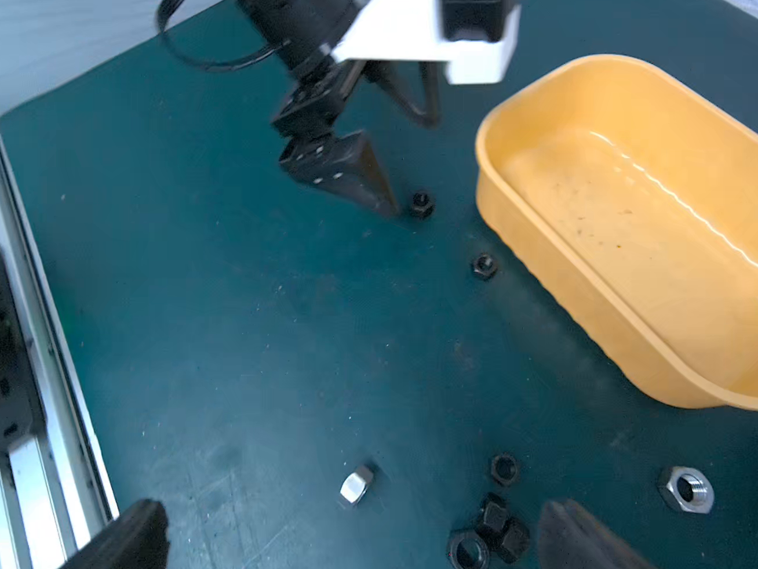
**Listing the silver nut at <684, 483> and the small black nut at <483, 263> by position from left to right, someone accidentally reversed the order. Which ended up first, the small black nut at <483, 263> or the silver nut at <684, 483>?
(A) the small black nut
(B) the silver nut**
(B)

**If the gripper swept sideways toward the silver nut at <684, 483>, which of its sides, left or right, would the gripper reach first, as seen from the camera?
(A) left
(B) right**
(A)

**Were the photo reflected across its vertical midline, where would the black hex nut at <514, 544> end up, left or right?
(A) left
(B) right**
(A)

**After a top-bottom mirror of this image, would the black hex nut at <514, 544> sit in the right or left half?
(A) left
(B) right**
(B)

